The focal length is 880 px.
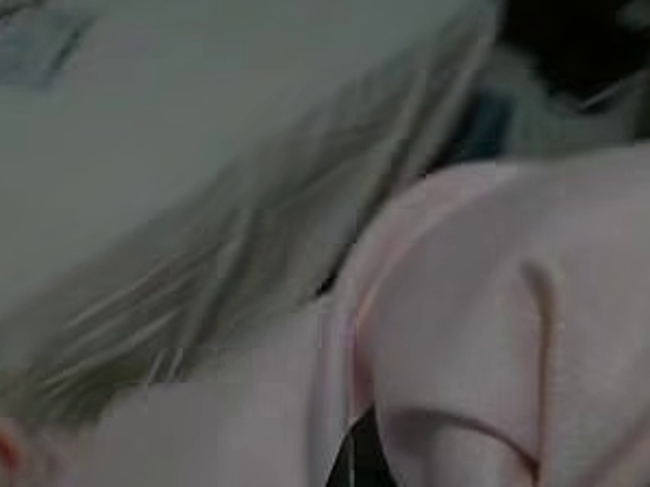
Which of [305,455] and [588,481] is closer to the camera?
[588,481]

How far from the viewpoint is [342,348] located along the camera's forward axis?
4.48 inches

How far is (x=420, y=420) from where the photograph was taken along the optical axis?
0.250 ft

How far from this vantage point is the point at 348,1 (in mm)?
903

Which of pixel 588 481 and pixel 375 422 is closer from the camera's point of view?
pixel 588 481

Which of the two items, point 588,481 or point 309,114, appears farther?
point 309,114

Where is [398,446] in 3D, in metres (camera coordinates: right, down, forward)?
(0.007, 0.019, 0.079)

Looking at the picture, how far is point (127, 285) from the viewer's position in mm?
650

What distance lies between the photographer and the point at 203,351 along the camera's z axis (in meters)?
0.735

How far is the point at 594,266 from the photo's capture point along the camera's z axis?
76 mm

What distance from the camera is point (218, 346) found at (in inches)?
29.61

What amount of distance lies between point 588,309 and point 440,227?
0.134ft

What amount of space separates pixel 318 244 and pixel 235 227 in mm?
119

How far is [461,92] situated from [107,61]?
1.226 feet

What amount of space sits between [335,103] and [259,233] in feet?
0.476

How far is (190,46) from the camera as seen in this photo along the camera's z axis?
836mm

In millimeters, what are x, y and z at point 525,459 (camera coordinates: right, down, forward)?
(16, 18, 71)

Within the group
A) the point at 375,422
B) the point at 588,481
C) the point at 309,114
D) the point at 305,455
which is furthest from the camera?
the point at 309,114

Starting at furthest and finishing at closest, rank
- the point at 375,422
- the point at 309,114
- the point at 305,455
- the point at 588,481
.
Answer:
the point at 309,114, the point at 305,455, the point at 375,422, the point at 588,481

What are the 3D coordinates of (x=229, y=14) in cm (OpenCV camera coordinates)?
(-9.1, -22.1, 87.7)

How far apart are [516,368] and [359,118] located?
765 millimetres

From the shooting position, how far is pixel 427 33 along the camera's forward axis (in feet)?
2.917

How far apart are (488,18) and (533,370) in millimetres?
940
